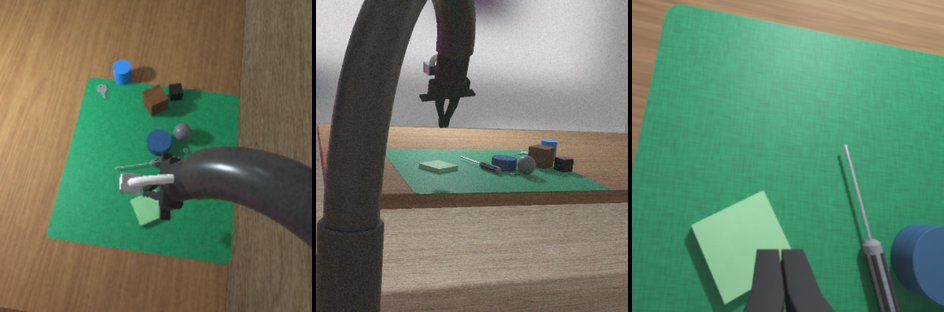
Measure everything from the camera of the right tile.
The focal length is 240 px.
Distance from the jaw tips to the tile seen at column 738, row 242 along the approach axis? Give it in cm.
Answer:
7.2 centimeters
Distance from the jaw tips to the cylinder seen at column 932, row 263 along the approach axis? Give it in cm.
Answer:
6.8 centimeters
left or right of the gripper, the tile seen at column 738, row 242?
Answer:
Left
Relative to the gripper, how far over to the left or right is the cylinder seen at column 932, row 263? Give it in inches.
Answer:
Right: 5.0 inches
